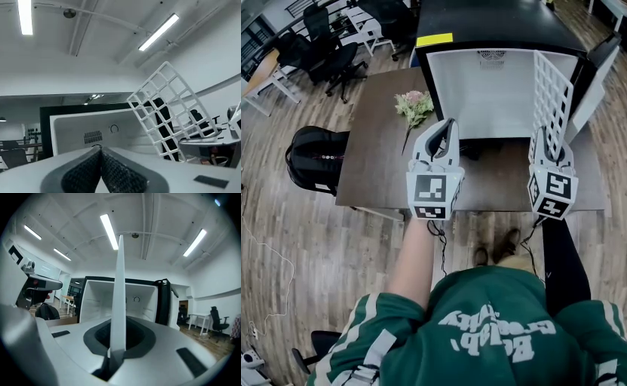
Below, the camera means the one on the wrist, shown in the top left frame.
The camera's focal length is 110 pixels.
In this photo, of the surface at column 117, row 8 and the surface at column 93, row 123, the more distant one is the surface at column 117, row 8.
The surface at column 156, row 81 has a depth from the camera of 4.0 meters.
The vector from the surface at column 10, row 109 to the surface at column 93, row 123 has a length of 4.1 meters.
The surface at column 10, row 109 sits 2.4 meters from the camera.
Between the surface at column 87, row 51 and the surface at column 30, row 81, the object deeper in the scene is the surface at column 87, row 51.
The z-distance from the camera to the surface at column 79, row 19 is 1.9 meters.
